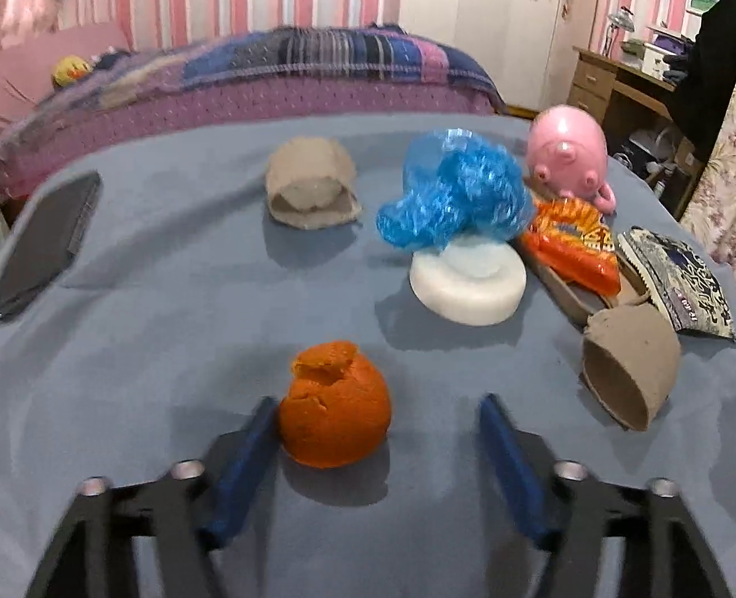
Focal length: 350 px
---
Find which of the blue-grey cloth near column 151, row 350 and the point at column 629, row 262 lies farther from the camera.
The point at column 629, row 262.

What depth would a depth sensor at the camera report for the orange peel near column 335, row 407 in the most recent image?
Approximately 102 mm.

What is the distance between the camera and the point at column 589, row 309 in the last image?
Approximately 156 mm.

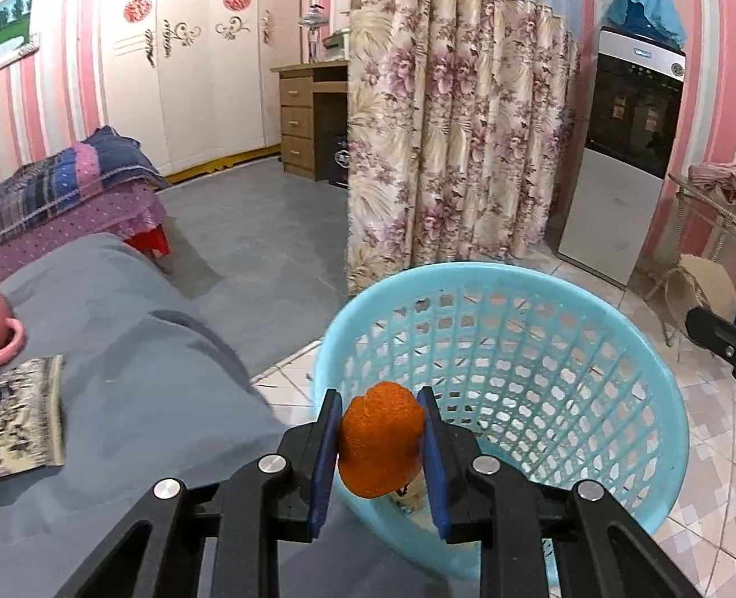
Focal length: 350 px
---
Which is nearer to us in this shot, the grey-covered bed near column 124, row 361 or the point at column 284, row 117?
The grey-covered bed near column 124, row 361.

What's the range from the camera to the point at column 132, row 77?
Approximately 1542 mm.

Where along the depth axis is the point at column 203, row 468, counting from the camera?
Approximately 147 mm.

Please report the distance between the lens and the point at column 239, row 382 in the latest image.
Approximately 223 mm.

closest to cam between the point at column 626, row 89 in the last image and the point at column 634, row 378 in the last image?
The point at column 634, row 378 in the last image.

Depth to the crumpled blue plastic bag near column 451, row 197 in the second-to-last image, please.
Approximately 144 mm.

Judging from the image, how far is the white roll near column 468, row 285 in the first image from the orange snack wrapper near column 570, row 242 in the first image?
Approximately 78 mm.

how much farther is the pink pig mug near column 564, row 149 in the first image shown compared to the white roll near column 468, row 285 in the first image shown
Approximately 64 mm.

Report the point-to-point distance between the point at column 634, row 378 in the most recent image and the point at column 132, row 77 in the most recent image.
Approximately 2675 mm.

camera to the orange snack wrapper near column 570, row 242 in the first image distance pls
Approximately 176 mm.

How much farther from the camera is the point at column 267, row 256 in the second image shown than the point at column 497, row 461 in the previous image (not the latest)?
1210 mm.

